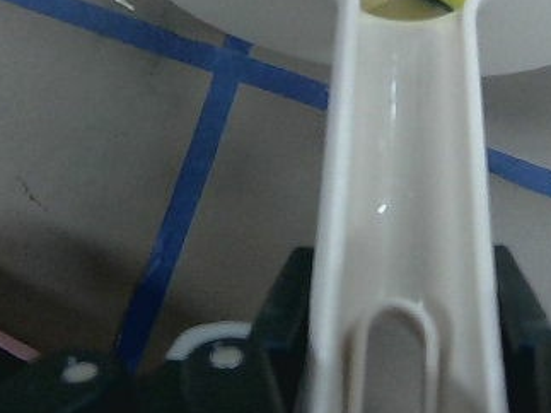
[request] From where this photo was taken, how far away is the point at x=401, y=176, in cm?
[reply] 16.0
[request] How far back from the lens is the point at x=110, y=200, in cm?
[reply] 29.6
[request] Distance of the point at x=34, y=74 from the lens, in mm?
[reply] 296
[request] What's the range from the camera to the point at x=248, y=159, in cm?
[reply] 29.7
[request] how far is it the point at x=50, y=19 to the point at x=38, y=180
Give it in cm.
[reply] 5.9
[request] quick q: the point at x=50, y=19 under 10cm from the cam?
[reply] No.
